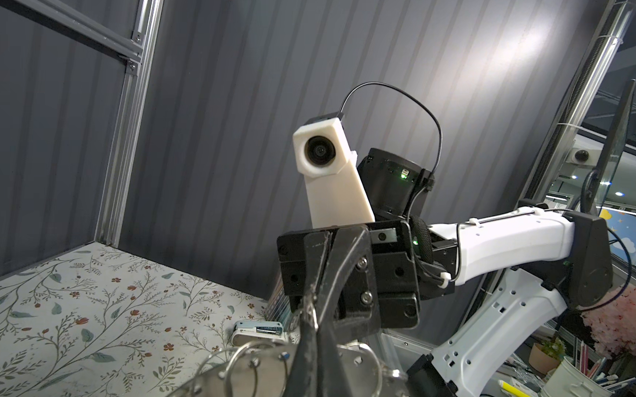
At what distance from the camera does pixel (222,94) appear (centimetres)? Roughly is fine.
~61 centimetres
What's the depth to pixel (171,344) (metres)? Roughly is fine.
~0.44 metres
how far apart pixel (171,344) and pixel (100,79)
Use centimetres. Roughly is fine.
~54 centimetres
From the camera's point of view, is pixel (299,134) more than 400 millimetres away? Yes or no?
no
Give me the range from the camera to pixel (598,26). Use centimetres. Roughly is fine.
~57 centimetres
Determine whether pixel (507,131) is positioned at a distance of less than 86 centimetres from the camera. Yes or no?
yes
